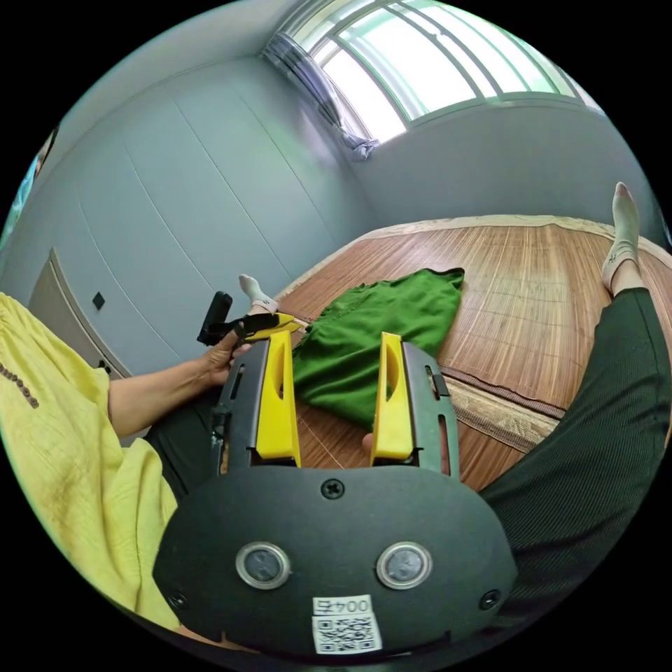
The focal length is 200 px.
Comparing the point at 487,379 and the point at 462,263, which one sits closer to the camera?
the point at 487,379

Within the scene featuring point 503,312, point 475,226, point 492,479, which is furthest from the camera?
point 475,226

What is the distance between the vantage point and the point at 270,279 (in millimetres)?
1606

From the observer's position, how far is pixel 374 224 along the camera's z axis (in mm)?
1974

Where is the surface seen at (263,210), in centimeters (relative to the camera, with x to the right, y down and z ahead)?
(-63.8, -111.6, 138.5)

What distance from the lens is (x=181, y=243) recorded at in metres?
1.136

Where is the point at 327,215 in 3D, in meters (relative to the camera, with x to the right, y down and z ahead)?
(-0.110, -1.225, 1.678)

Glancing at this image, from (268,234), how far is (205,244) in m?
0.538

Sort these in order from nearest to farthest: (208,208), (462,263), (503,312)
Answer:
1. (503,312)
2. (462,263)
3. (208,208)

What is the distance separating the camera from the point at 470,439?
0.659ft

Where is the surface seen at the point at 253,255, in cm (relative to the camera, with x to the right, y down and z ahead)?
(-72.0, -72.8, 147.3)

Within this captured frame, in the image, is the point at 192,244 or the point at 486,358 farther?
the point at 192,244

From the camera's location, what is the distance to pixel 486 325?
0.309 metres

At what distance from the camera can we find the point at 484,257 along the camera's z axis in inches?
17.83

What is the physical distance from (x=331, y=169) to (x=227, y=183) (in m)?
1.016

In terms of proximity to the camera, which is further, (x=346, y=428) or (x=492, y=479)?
(x=346, y=428)

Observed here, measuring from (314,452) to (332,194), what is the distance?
2.112 meters

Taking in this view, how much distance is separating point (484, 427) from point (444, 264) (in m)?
0.516

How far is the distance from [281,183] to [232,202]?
18.49 inches

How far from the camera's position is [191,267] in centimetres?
121.9

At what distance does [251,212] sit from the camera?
4.409 feet

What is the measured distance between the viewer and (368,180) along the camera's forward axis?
1614mm

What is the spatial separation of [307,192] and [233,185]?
26.66 inches
